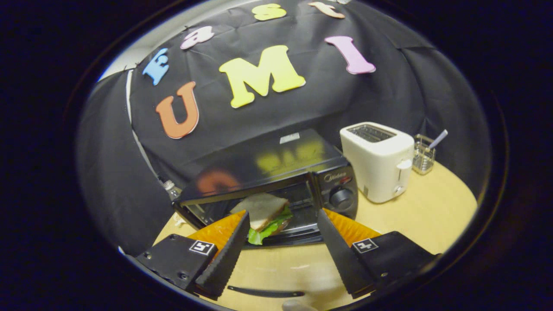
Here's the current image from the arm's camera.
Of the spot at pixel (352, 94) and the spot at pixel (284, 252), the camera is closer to the spot at pixel (284, 252).
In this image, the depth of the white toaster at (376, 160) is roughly 23.5 centimeters.
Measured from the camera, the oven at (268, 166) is 24.1 centimeters away.
